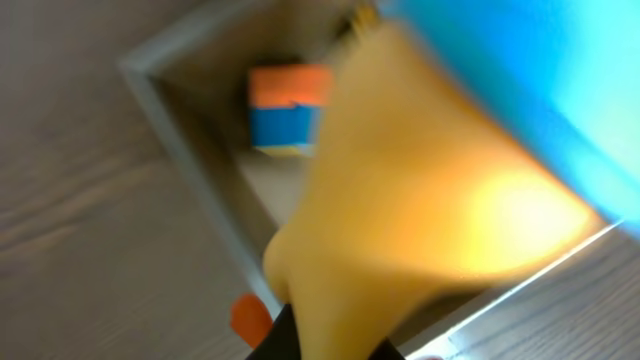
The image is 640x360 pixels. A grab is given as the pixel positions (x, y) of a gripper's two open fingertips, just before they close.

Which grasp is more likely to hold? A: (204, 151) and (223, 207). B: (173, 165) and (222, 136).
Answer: B

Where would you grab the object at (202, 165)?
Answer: [[183, 172], [223, 146]]

